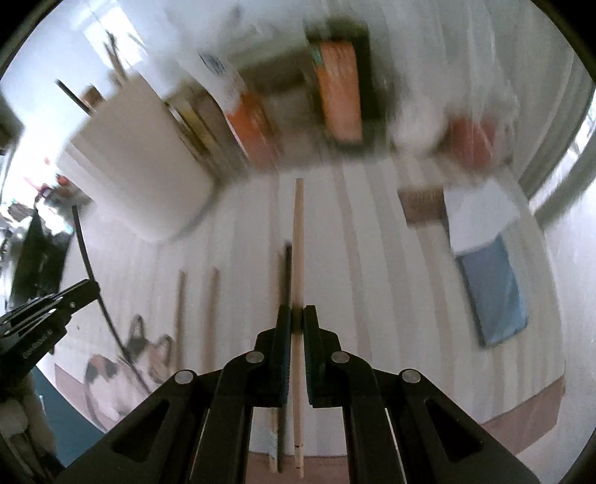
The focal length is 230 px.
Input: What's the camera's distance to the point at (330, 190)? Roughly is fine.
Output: Estimated at 26 cm.
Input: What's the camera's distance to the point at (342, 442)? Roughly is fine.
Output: Estimated at 16 cm.
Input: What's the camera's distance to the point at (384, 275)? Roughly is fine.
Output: Estimated at 21 cm.
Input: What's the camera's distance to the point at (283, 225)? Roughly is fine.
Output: Estimated at 26 cm.
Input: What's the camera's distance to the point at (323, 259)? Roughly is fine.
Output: Estimated at 23 cm.
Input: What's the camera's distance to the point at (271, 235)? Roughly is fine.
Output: Estimated at 25 cm.
